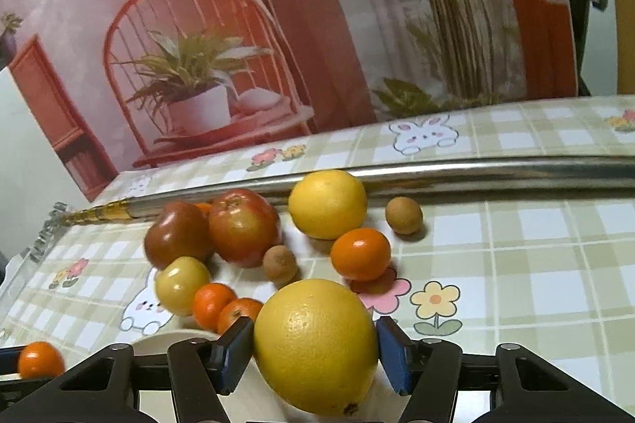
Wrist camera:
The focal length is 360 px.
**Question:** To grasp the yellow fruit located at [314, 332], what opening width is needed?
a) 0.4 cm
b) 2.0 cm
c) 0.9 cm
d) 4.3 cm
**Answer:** d

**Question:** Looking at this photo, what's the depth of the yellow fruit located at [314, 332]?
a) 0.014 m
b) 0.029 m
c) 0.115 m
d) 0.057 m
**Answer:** c

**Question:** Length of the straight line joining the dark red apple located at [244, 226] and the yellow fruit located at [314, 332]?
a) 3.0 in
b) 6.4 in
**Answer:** b

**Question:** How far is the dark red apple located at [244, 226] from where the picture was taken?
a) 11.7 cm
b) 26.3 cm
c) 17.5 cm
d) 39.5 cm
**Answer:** b

